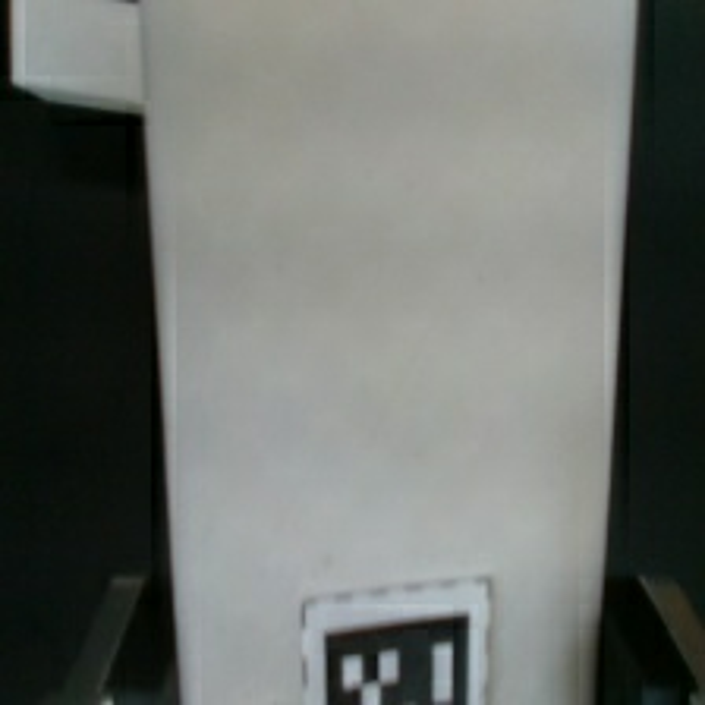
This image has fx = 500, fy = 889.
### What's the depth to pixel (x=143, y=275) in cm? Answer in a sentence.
It's roughly 21.8 centimeters from the lens.

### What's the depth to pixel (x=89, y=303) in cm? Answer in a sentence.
I'd say 21.7 centimeters.

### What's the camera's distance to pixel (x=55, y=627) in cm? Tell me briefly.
Estimated at 22.5 centimeters.

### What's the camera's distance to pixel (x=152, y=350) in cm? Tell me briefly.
Looks like 22.1 centimeters.

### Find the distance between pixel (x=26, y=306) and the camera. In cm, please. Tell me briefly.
Somewhere near 21.3 centimeters.

